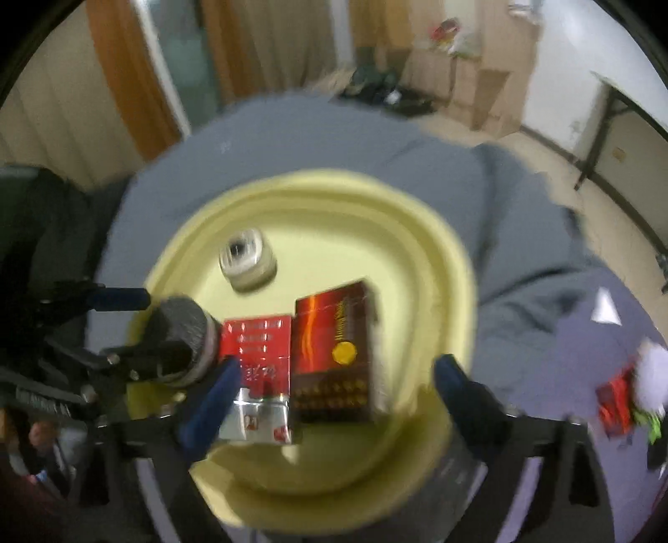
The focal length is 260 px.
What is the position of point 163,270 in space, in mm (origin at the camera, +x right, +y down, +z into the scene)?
(-166, -18, 216)

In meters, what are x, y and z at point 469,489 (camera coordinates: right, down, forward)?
(0.116, 0.171, 0.150)

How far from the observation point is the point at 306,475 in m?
0.159

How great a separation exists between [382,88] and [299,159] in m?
1.324

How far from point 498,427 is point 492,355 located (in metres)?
0.142

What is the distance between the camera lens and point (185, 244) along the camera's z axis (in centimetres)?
23.2

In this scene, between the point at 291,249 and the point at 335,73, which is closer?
the point at 291,249

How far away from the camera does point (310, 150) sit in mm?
364

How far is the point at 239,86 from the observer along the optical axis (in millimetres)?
1129

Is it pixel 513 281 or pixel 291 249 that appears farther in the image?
pixel 291 249

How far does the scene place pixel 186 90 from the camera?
98.4 centimetres

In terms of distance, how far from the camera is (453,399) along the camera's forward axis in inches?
3.44

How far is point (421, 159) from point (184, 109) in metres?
1.518

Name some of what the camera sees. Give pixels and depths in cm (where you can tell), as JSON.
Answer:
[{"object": "red pack", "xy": [259, 355]}, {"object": "small round jar", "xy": [249, 261], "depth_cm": 22.0}, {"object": "dark brown pack", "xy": [334, 351]}, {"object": "yellow tray", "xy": [455, 267]}]

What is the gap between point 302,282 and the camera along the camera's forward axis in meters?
0.231

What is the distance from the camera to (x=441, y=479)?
0.160 metres

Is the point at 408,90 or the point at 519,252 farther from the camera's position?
the point at 408,90

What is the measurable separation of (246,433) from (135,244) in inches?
14.07
